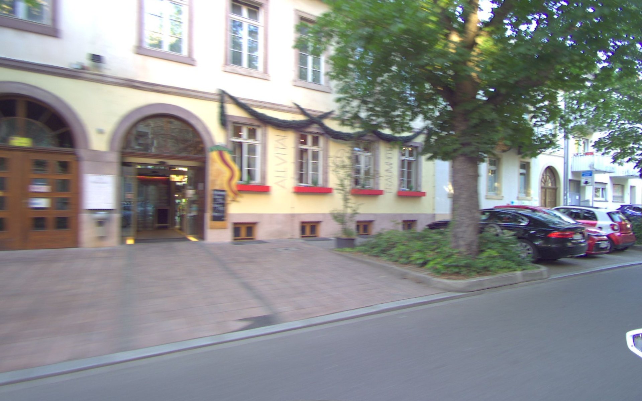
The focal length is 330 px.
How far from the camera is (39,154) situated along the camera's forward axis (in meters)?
8.20

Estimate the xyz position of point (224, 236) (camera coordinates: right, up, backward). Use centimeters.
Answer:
(-308, -100, -1028)

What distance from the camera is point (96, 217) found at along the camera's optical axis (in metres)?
8.38

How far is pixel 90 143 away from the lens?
853 centimetres

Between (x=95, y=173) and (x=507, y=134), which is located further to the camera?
(x=95, y=173)

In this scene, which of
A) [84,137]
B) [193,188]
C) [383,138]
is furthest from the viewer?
[383,138]

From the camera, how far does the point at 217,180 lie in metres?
10.1

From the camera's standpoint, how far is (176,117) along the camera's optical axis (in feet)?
32.1

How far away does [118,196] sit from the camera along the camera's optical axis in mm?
10278

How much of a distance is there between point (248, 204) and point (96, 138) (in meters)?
4.38

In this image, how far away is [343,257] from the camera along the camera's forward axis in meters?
8.23

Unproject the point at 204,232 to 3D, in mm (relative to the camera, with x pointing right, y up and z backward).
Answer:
(-3673, -860, -10157)

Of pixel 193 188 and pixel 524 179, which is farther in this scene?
pixel 524 179

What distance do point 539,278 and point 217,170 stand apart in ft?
29.0

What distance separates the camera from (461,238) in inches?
266

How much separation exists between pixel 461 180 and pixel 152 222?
556 inches

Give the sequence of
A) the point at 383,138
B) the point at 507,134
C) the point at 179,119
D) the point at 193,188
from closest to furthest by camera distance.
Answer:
the point at 507,134 < the point at 179,119 < the point at 193,188 < the point at 383,138

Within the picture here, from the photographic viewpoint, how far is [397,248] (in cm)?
751

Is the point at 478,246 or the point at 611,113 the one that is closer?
the point at 478,246

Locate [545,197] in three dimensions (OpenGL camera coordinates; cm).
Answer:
(1381, 32, -2043)

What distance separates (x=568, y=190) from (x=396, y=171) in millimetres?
15709

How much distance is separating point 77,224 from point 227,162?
4184 millimetres

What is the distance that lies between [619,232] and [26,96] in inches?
714
